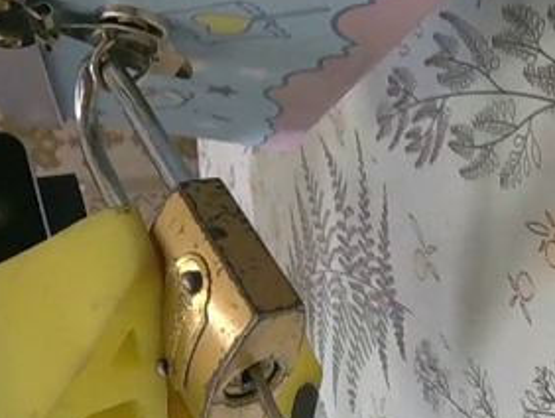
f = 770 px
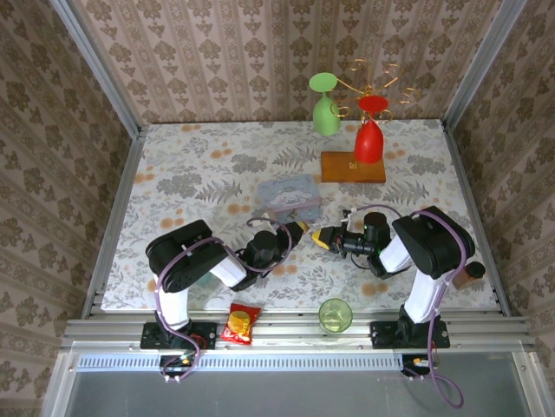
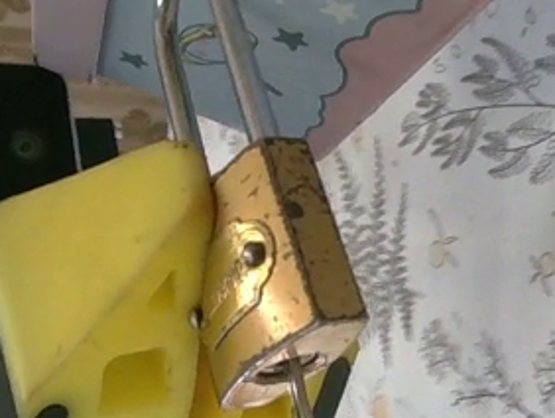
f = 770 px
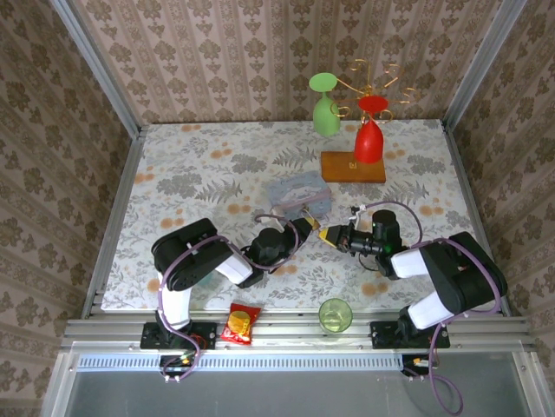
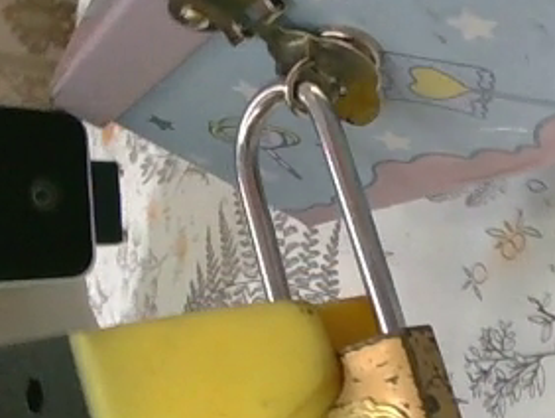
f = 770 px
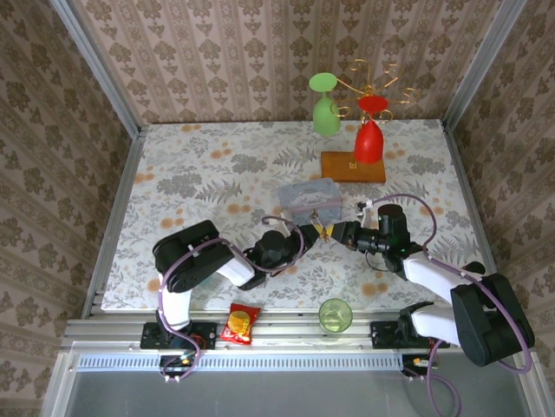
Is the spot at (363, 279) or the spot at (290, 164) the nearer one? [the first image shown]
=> the spot at (363, 279)
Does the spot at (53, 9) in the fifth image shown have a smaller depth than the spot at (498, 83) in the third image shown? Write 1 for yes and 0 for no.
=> 0
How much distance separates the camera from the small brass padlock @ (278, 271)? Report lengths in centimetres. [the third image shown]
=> 9.0 centimetres
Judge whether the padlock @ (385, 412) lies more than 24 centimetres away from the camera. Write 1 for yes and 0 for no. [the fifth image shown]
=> 0
